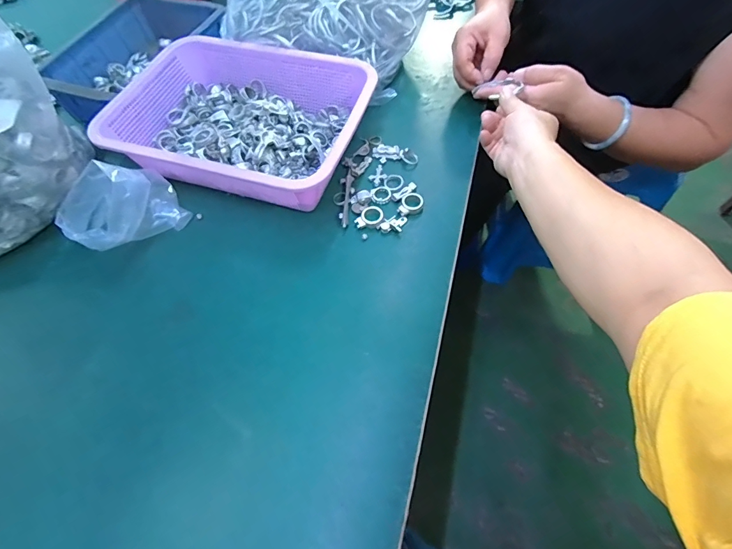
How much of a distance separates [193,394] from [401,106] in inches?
18.08

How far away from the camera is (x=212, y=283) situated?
42.6 centimetres

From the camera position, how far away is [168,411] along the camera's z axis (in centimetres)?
35.4

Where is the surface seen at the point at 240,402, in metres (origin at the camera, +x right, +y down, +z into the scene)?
(-0.117, 0.120, 0.356)

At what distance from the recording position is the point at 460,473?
0.936 metres

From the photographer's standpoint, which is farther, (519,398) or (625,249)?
(519,398)

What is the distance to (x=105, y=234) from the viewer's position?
412 mm

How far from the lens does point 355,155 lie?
50.4cm

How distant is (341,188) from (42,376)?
14.52 inches

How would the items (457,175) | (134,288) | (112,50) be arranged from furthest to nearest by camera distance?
1. (112,50)
2. (457,175)
3. (134,288)

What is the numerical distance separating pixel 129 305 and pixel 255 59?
1.183 feet

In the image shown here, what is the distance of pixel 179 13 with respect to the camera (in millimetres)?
614

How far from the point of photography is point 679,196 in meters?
1.243

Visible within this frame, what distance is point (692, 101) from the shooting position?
0.495m

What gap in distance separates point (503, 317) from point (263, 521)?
3.014 ft

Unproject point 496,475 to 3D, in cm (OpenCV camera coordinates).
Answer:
(32.1, 49.6, 93.7)

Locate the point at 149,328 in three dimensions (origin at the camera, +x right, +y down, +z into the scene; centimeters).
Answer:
(-22.7, 5.6, 39.9)

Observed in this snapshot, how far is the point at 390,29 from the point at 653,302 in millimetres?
522

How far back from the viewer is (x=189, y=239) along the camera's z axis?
1.496ft

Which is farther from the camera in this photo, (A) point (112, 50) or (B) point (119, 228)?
(A) point (112, 50)

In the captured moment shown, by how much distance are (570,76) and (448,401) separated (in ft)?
2.547

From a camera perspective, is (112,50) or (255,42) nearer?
(255,42)

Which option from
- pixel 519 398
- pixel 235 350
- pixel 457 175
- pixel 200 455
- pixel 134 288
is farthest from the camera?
pixel 519 398
